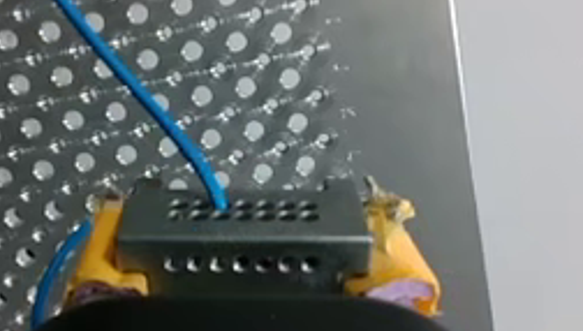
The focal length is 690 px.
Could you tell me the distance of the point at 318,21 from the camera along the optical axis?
0.999ft

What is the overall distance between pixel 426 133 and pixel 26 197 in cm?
18.9

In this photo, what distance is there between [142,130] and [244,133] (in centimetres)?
4.7

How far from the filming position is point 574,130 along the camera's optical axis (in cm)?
32.6

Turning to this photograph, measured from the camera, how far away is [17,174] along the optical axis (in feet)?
1.04

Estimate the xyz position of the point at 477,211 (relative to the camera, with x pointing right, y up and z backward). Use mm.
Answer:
(85, -21, -325)

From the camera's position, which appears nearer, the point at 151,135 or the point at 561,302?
the point at 151,135

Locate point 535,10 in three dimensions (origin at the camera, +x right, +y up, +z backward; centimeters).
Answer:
(10.6, 6.7, -31.4)

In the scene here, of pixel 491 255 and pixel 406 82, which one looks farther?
pixel 491 255

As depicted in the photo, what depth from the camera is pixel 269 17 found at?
30.4 centimetres

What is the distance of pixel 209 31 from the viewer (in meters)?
0.30

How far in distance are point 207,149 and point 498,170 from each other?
5.32 inches

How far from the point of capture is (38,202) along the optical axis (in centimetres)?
32.1

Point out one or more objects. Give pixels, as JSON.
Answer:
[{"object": "connector", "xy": [241, 234]}]

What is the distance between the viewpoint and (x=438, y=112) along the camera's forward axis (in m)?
0.31

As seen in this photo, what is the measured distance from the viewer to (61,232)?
324mm
